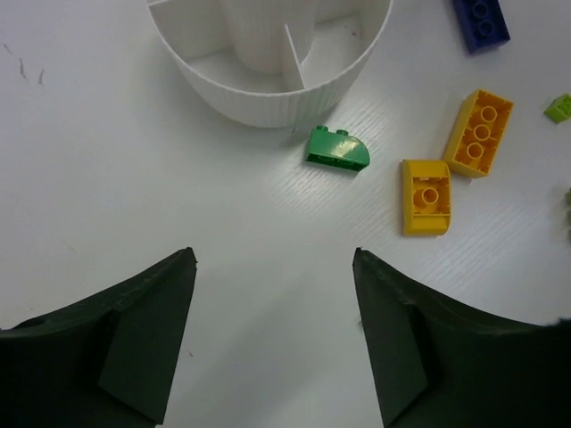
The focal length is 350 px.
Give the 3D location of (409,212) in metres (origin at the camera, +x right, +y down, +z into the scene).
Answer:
(0.095, -0.001, 0.275)

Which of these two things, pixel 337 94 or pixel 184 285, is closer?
pixel 184 285

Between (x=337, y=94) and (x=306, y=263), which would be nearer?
(x=337, y=94)

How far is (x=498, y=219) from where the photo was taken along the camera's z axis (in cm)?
29.4

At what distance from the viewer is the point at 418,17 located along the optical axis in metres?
0.30

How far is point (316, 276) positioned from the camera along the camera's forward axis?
0.29m

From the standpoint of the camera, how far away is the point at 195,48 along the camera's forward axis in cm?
25.5

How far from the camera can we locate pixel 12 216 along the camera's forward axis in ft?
0.93

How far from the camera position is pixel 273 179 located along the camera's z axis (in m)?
0.29

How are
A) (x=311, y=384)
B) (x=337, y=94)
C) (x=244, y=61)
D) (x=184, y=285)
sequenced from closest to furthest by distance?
(x=184, y=285), (x=337, y=94), (x=244, y=61), (x=311, y=384)

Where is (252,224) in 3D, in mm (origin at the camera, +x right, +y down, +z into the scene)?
(-29, 8, 288)

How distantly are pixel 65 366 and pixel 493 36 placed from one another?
361 mm

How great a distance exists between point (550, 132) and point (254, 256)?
0.28m

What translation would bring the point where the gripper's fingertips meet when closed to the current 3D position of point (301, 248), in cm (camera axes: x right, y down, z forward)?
(1.7, 0.9, 13.9)

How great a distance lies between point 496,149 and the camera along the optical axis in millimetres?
274

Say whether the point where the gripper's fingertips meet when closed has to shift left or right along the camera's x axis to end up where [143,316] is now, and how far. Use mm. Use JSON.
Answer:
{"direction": "left", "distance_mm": 34}

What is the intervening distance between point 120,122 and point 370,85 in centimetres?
21.2

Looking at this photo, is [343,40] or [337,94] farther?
[343,40]

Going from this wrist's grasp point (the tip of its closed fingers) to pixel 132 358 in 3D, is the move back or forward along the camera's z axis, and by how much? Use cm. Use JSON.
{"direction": "back", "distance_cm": 5.8}

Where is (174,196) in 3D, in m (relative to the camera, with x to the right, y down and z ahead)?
(-0.094, -0.015, 0.287)

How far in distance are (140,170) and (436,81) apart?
10.30 inches

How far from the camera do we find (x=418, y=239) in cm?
29.1

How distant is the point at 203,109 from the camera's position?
0.29 metres

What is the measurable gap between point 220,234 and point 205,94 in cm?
11.1

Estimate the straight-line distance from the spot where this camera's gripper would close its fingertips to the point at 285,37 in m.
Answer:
0.14

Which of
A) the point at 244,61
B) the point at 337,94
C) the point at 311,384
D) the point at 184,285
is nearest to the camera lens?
the point at 184,285

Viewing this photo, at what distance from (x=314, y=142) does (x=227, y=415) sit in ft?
0.75
